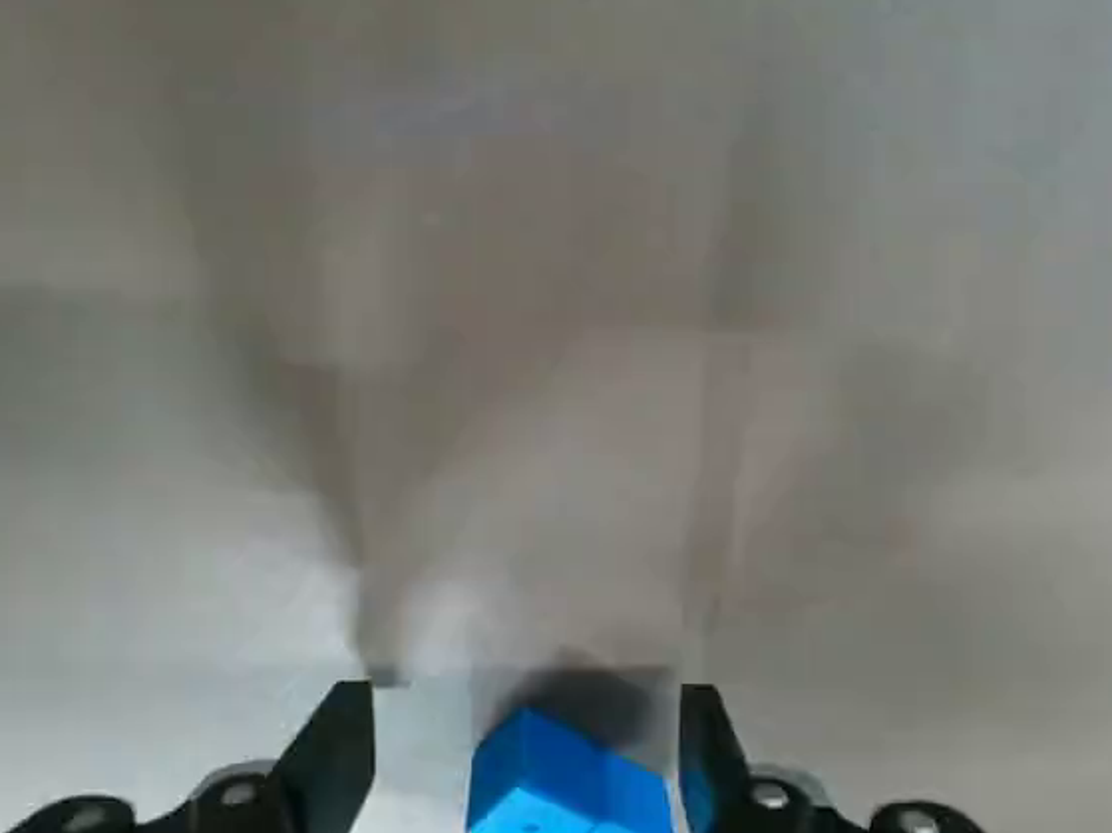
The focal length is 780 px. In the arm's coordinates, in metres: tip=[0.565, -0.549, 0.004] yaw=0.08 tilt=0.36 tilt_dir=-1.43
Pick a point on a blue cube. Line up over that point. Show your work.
Blue cube: pixel (571, 810)
Going straight down, the gripper lands at: (529, 714)
Offset right in the picture ≈ 0.008 m
Offset up in the picture ≈ -0.010 m
Picture right, in the arm's axes = (cos(yaw), sin(yaw)) = (cos(0.08), sin(0.08)) = (0.997, 0.080)
Picture up, in the arm's axes = (-sin(yaw), cos(yaw)) = (-0.080, 0.997)
Move = offset right * picture right + offset up * picture up = 0.008 * (0.997, 0.080) + (-0.010) * (-0.080, 0.997) = (0.009, -0.009) m
Target = tip + move = (0.565, -0.549) + (0.009, -0.009) = (0.574, -0.558) m
Length of the move = sqrt(0.009^2 + (-0.009)^2) = 0.013 m
Lined up before moving (within 0.02 m)? 0.013 < 0.02, so yes
